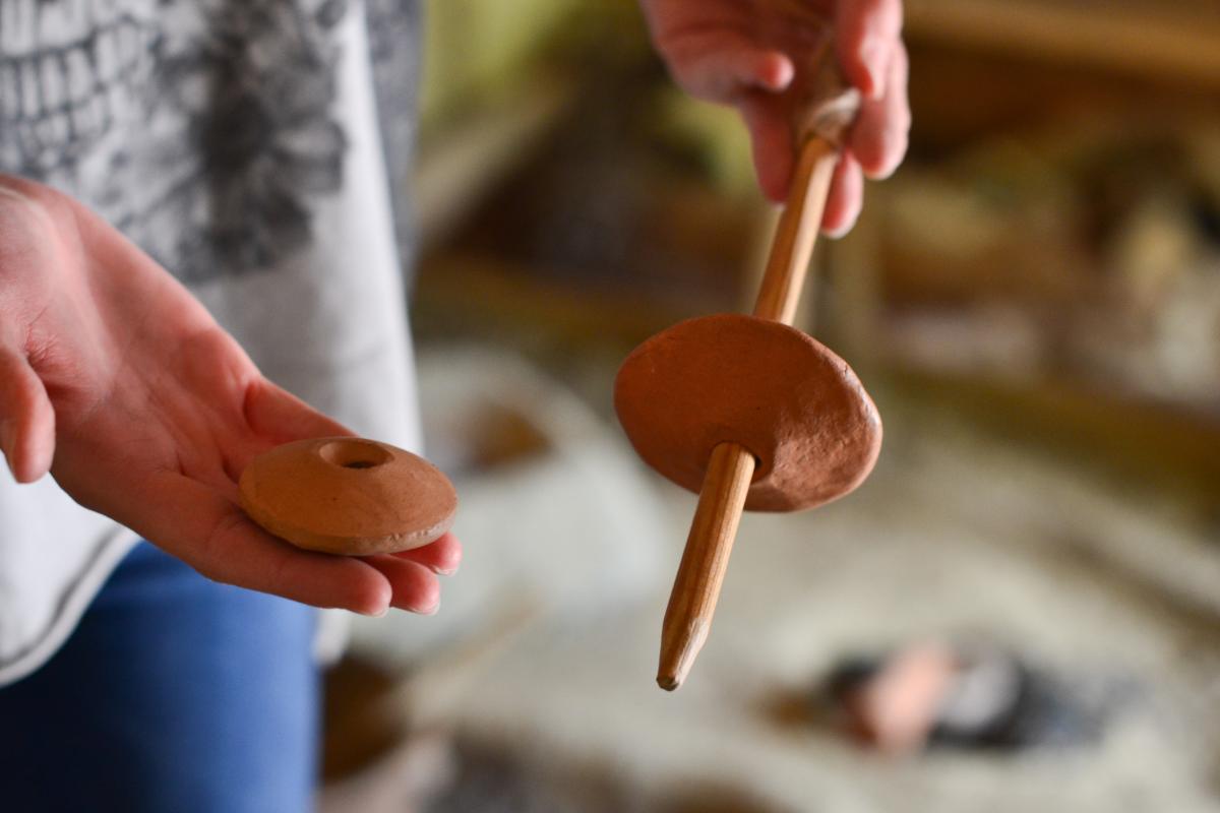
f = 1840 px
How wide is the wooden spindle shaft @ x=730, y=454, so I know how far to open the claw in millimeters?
10mm
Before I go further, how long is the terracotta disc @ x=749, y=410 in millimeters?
74mm
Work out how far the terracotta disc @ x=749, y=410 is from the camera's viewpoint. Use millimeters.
500mm
